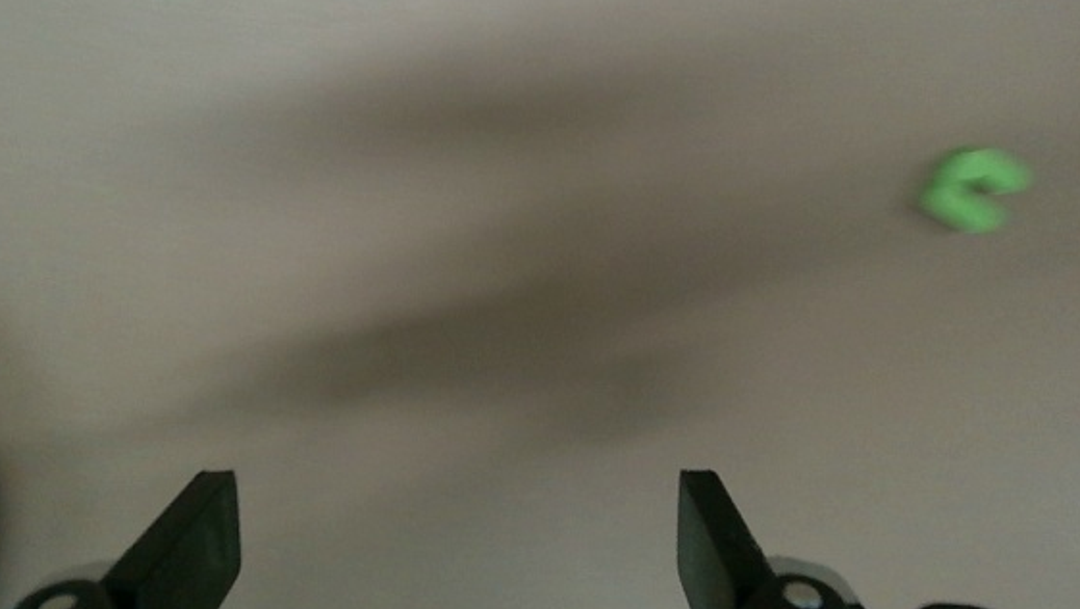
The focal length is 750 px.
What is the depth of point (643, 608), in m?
0.270
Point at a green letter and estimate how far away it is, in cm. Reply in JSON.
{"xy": [973, 191], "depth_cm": 23.4}
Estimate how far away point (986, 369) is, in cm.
25.7
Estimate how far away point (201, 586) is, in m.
0.131
